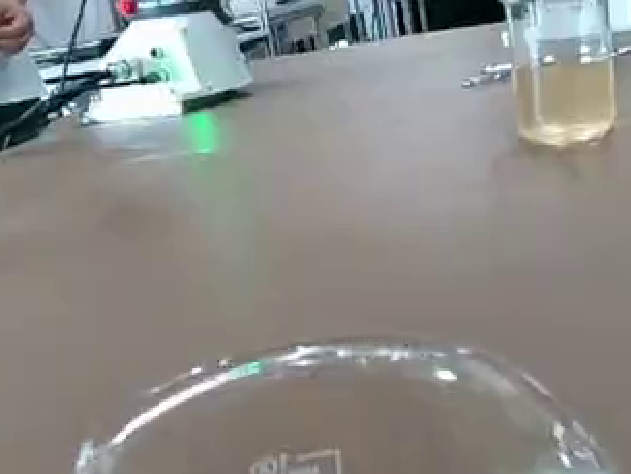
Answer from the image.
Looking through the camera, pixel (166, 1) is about 1.067 meters away.
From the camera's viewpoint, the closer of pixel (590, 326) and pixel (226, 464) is pixel (226, 464).
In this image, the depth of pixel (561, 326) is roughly 0.277 meters.
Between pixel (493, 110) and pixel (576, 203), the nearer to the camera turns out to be pixel (576, 203).
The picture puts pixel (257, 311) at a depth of 0.350 meters.
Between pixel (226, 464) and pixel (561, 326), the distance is 0.176 meters.
